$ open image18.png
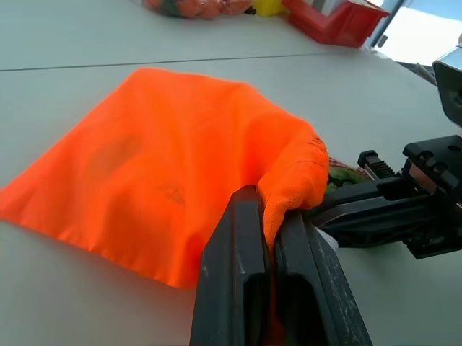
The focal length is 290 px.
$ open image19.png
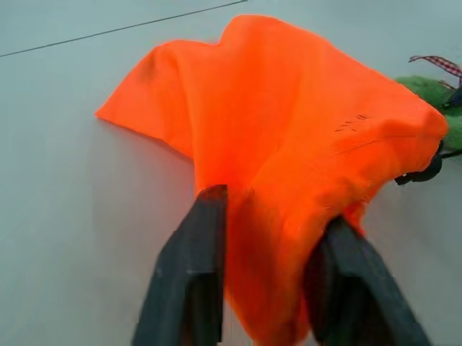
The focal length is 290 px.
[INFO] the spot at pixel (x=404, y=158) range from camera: 0.08 m
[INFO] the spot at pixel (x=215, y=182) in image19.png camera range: 0.11 m
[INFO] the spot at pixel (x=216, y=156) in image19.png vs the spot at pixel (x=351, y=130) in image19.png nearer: the spot at pixel (x=351, y=130) in image19.png
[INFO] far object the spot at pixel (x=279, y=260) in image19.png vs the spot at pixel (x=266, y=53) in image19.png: the spot at pixel (x=266, y=53) in image19.png
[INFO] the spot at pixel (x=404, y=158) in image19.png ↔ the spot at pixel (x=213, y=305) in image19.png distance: 0.07 m
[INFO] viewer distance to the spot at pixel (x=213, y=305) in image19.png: 0.06 m
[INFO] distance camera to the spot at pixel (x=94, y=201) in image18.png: 0.13 m
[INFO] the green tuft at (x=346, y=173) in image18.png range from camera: 0.20 m
